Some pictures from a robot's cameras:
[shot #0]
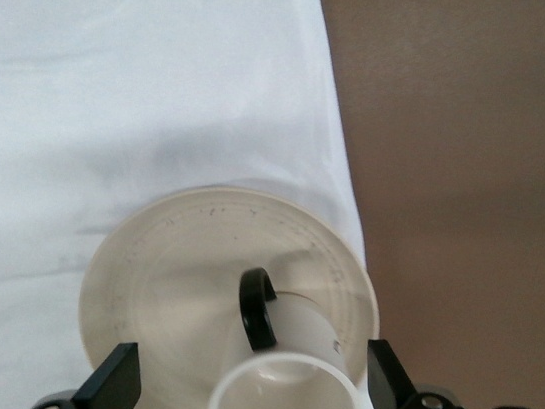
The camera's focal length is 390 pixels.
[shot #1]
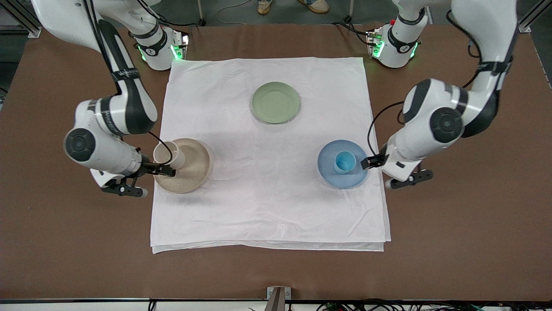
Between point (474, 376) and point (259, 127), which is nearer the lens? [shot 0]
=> point (259, 127)
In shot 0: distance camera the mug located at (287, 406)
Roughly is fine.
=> about 31 cm
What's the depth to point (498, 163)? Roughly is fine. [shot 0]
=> about 29 cm
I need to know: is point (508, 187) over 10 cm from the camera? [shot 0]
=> yes
